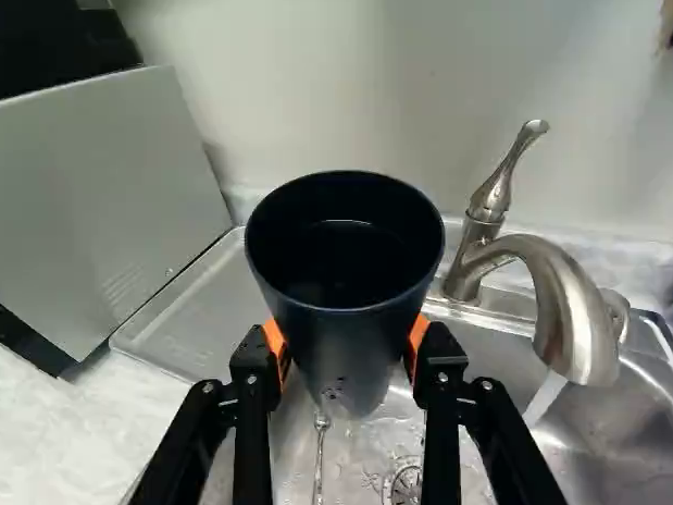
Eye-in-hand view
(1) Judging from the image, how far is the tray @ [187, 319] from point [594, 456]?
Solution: I get 69.4 centimetres.
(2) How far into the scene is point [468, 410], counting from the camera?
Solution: Estimated at 10.9 centimetres.
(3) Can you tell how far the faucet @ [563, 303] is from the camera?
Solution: Its depth is about 17.7 centimetres.
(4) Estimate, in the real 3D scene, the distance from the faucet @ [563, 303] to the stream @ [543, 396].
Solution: About 8.4 centimetres.
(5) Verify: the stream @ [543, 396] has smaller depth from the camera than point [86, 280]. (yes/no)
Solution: yes
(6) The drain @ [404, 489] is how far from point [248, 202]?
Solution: roughly 61.0 centimetres
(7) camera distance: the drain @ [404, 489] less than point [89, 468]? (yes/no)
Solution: no
